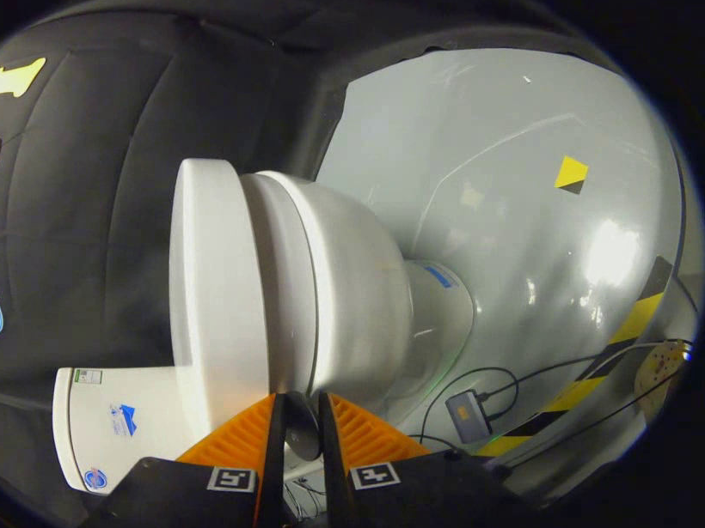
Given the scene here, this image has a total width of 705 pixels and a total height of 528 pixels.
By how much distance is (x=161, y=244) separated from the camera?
68.9 centimetres

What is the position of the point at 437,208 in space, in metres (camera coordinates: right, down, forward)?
(0.148, -0.109, 0.462)

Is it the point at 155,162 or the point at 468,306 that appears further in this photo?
the point at 155,162

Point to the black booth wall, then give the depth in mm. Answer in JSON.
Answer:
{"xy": [85, 212], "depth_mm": 485}

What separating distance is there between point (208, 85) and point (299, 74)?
29.0 cm

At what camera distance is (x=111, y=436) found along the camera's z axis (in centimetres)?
23.4

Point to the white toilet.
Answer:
[335,299]

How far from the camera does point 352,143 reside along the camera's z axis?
64.8cm

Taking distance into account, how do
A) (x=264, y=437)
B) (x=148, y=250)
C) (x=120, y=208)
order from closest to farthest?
(x=264, y=437) < (x=120, y=208) < (x=148, y=250)

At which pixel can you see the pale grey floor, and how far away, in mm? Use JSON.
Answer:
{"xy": [517, 169], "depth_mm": 345}

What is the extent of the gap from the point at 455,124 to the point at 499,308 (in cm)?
35.8

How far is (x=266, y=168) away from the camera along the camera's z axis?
785 millimetres

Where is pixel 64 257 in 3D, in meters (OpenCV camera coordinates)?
(-0.800, -0.033, 0.484)

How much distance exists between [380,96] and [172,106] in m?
0.530

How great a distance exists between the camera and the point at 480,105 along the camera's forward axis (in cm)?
37.9

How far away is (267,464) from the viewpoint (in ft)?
0.222

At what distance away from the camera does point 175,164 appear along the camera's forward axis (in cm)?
60.5

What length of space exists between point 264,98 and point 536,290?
2.754ft

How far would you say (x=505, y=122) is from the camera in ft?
1.144

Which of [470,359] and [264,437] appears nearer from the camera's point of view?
[264,437]
